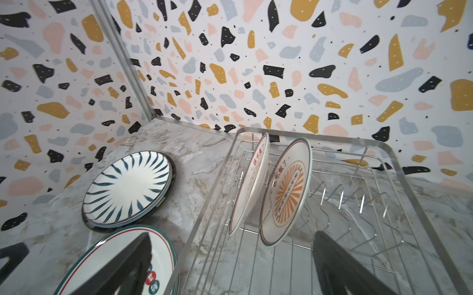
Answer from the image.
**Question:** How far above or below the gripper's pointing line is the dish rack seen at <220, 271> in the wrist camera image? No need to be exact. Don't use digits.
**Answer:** Down: twenty-three centimetres.

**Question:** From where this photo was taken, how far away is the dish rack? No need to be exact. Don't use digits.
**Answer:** Thirty centimetres.

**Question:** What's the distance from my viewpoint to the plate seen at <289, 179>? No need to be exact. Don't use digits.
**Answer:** Thirty-one centimetres.

